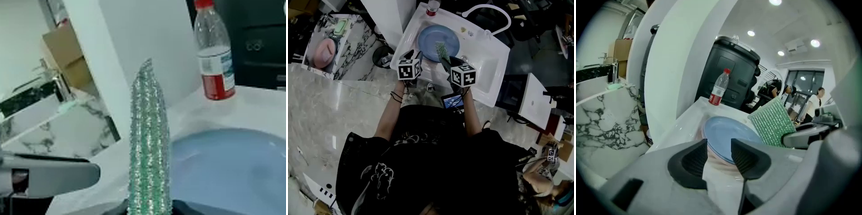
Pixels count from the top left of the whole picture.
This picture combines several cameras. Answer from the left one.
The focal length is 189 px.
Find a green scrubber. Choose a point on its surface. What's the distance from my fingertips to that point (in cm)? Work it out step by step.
Where the fingertips would meet: at (140, 197), depth ≈ 10.7 cm
Green scrubber: at (150, 162), depth ≈ 9.9 cm
Ahead = object depth − fingertip depth = 9.9 − 10.7 = -0.8 cm
Right of the fingertips ≈ 0.6 cm
Down from the fingertips ≈ -2.4 cm
Total distance = √(ahead² + right² + down²) = √((-0.8)² + 0.6² + (-2.4)²) = 2.6 cm
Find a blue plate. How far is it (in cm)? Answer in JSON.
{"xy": [250, 176], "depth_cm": 24.8}
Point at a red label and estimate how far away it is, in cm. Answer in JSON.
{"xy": [217, 87], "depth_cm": 34.4}
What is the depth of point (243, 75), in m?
0.609
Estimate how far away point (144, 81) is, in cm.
12.6
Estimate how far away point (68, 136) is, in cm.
64.1
